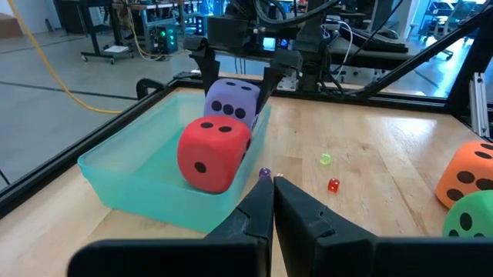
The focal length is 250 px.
Input: If x were measured leftward from the right edge, which of the teal tray seen at (129, 166) and the image centre would have the higher x, the centre or the object?
Output: The object
Input: Suppose the green die seen at (467, 223) were carried across to the other side of the gripper. Would the gripper then be to the right of it, as the camera sees it?
Output: Yes
Input: If you ran a tape measure from the lens to each object, which of the purple die seen at (232, 96) or the green die seen at (467, 223) would give the smaller reading?
Output: The green die
Input: When rendering a z-buffer whose values increase with distance from the camera, which has the larger value, the purple die seen at (232, 96) or the green die seen at (467, 223)?
Output: The purple die
Input: Told to pick the object farther right in the photo, which should the robot choose: the green die seen at (467, 223) or the purple die seen at (232, 96)?
Output: The green die
Input: Imagine arms parked at each side of the frame. Which arm, left or right, would need to stretch less to reach the teal tray seen at (129, 166)?
Output: Left
